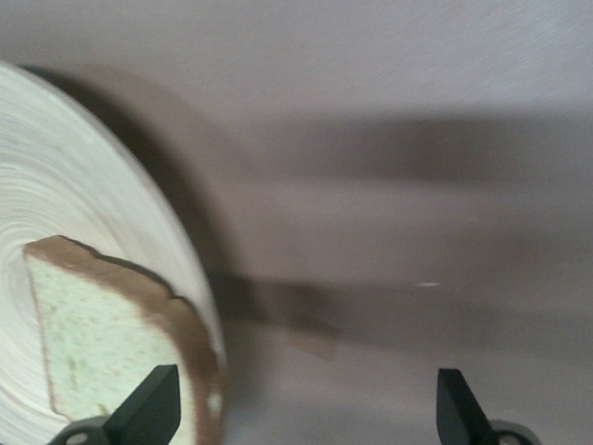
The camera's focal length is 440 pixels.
Q1. Distance, please: fingertips to the plate at x=56, y=174. Measure in millimeters.
A1. 194 millimeters

Q2. gap between jaw tips and the bread at x=113, y=322? Measure in millimeters.
A2. 123 millimeters

